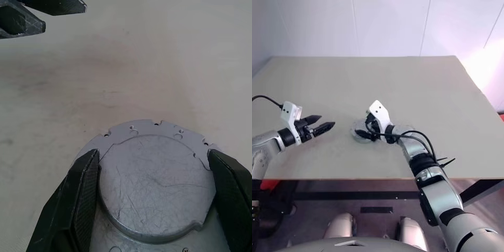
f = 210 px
The range offset of the spot at (136, 99) beyond the lid at (155, 180) is 68 mm.
The spot at (123, 126) appears at a camera distance of 118 mm.
Ranking the spot at (162, 73) and the spot at (4, 193) by depth, the farther comes out as the spot at (162, 73).
Of the spot at (162, 112) and the spot at (3, 185), the one farther from the camera is the spot at (162, 112).
